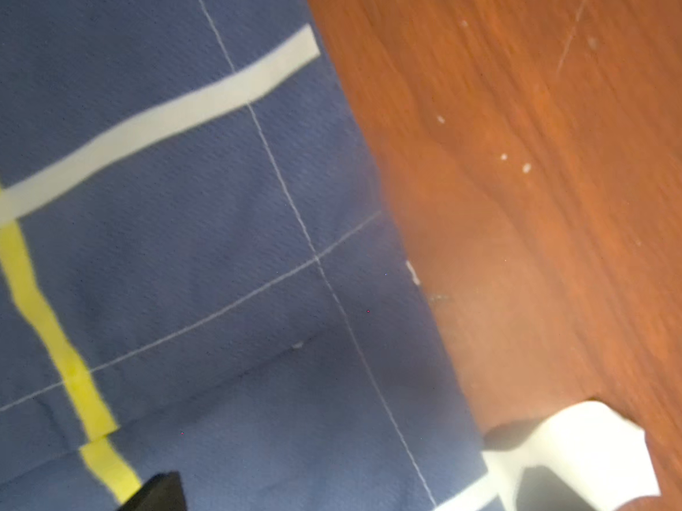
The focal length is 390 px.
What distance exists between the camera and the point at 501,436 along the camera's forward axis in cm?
12.8

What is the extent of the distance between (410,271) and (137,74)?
0.097 m

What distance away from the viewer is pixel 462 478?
0.130m

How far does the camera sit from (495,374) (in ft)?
0.412

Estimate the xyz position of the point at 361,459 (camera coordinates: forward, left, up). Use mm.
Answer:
(129, -7, -63)

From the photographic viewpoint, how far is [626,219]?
120mm

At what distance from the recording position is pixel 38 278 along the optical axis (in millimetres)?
121

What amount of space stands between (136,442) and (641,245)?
173 mm

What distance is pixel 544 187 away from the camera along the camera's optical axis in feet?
0.388

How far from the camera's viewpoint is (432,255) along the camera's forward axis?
0.121 meters

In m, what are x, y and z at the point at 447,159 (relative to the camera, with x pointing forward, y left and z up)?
(0.117, -0.033, 0.028)

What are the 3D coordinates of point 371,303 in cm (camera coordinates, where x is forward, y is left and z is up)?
(12.3, -1.0, -1.4)

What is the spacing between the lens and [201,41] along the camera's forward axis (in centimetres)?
11.3

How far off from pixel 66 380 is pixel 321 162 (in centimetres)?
10.2

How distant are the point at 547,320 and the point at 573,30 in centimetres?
8.4

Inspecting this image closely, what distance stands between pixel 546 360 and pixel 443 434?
41mm

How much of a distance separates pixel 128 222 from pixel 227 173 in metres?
0.033

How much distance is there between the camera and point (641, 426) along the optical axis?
5.04 inches
